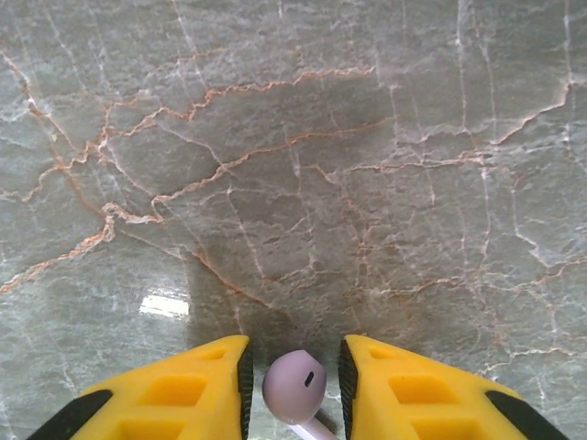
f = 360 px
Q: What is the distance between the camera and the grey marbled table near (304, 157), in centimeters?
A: 8.1
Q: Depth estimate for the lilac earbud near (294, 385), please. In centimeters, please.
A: 8.5
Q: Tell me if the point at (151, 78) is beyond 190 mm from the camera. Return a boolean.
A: false
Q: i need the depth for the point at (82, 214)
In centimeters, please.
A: 8.6
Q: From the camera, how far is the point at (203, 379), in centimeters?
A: 6.9
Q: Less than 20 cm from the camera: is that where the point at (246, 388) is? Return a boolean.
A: true
